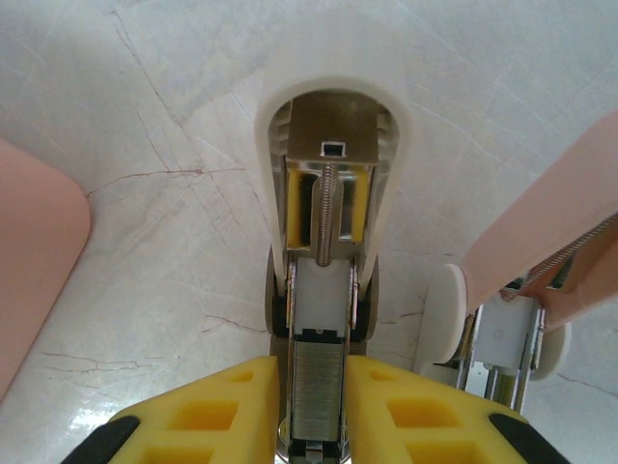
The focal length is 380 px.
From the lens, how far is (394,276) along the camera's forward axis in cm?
11.4

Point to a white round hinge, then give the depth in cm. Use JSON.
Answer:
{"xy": [442, 315], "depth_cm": 9.6}

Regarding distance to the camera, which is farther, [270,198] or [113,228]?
[113,228]

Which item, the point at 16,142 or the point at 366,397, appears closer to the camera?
the point at 366,397

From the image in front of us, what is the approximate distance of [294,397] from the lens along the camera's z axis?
0.317 feet

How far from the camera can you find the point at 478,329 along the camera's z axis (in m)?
0.090

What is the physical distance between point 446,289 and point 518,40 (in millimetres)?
80

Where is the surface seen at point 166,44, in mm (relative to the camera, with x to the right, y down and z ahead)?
(-43, -59, 118)

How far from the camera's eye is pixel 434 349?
9.7 centimetres

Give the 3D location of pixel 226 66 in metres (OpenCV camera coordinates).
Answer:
(-0.024, -0.052, 0.118)

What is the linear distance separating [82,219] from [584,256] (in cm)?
12.9

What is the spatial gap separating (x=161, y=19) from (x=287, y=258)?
0.293 feet

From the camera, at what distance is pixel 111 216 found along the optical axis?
0.118 m

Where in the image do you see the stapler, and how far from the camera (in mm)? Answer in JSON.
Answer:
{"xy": [328, 145], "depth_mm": 53}

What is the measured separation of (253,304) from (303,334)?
0.025 m

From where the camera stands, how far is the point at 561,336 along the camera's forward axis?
87mm

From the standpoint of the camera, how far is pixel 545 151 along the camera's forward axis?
113mm

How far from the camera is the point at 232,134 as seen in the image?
0.117 m
